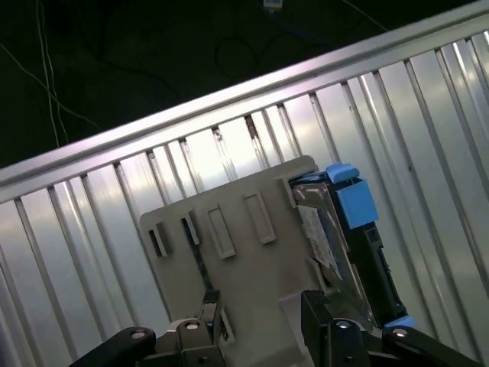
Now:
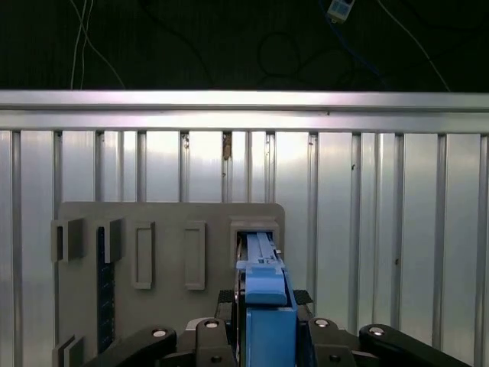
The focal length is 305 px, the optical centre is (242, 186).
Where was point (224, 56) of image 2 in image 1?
[187, 75]
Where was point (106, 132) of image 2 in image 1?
[154, 150]
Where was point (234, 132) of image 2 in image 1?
[252, 114]
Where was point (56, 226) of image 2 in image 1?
[147, 232]
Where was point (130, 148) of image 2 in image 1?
[177, 155]
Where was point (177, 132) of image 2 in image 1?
[210, 129]
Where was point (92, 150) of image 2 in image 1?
[148, 167]
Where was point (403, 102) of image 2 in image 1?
[368, 46]
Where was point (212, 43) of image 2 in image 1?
[173, 68]
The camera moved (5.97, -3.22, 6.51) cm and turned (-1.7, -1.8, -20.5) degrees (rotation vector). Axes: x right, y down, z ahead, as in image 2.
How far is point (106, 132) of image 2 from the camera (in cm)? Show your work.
Match in image 1: (154, 150)
Lens distortion: small
Without the rotation = (154, 150) rotated by (1.7, 1.8, 20.5) degrees = (183, 114)
Disparity in x = 183 - 106 = 77 px
Pixels from centre = 183 - 242 = -59 px
Depth = (focal length * move right - pixels from centre * move ahead) / disparity = (305 * 5.97 - (-59) * 6.51) / 77 = (1820.85 - (-384.09)) / 77 = 2204.94 / 77 = 28.6 cm
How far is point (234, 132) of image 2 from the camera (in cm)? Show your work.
Match in image 1: (252, 114)
Lens distortion: small
Without the rotation = (252, 114) rotated by (1.7, 1.8, 20.5) degrees = (288, 114)
Disparity in x = 288 - 234 = 54 px
Pixels from centre = 288 - 242 = 46 px
Depth = (focal length * move right - pixels from centre * move ahead) / disparity = (305 * 5.97 - 46 * 6.51) / 54 = (1820.85 - 299.46) / 54 = 1521.39 / 54 = 28.2 cm
